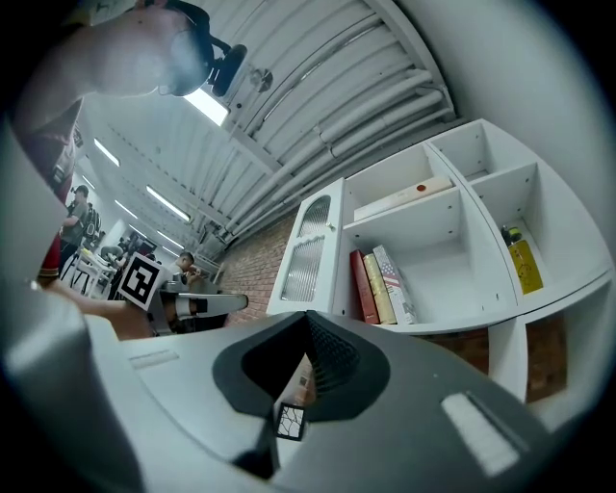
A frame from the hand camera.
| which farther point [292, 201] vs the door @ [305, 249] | point [292, 201] |
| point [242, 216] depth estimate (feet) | 7.2 |
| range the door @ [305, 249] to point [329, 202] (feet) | 0.8 |
